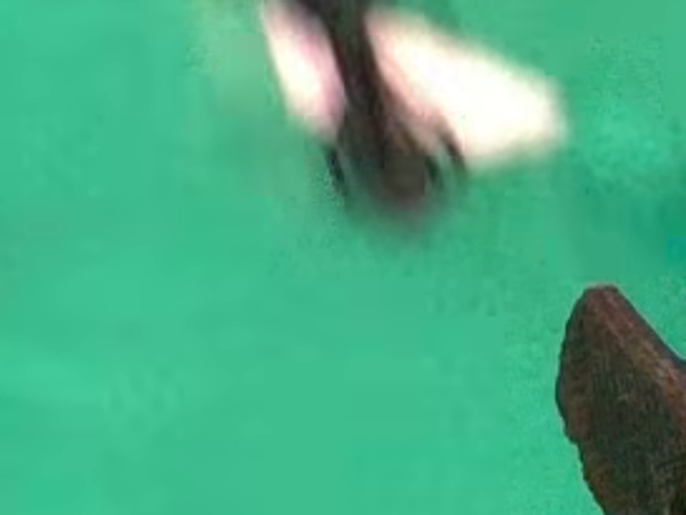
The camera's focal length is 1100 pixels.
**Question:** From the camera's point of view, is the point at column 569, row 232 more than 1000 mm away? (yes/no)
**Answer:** no

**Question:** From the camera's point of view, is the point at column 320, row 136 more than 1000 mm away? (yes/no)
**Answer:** no

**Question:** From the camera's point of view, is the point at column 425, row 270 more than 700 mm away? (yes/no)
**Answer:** no

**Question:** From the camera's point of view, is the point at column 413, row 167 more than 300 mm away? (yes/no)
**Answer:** yes

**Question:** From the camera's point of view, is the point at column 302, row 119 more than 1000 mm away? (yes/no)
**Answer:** no

